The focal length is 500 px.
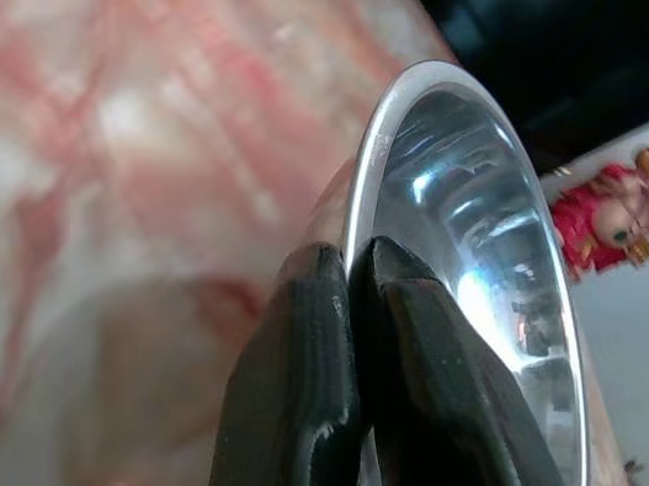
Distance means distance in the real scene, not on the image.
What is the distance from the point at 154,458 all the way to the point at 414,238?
4.63 inches

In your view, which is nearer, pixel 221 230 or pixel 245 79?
pixel 221 230

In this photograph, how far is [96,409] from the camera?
0.414 feet

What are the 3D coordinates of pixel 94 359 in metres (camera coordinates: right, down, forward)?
(-0.061, 0.031, 0.131)

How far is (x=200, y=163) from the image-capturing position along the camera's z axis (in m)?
0.199

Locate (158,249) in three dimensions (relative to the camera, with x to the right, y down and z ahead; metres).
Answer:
(-0.055, 0.002, 0.163)

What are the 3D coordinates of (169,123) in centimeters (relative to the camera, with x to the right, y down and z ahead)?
(-6.1, -4.7, 19.4)

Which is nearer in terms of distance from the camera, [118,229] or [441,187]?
[118,229]

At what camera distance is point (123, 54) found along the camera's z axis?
0.190m

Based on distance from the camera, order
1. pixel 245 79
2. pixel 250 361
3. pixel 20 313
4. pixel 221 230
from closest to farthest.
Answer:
1. pixel 250 361
2. pixel 20 313
3. pixel 221 230
4. pixel 245 79

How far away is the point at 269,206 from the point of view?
0.221 meters

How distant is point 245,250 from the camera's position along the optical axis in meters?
0.197

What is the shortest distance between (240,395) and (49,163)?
0.383 ft

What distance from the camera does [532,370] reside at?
0.216 m

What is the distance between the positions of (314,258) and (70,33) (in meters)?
0.149

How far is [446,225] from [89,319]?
0.138 meters

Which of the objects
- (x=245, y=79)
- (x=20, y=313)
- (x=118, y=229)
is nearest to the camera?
(x=20, y=313)

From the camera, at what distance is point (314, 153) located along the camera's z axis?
0.275m

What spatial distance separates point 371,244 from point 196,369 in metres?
0.086

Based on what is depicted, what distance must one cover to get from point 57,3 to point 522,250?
0.687ft

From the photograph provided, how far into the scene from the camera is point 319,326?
66 mm

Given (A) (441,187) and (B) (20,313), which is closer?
(B) (20,313)

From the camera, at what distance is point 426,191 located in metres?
0.196
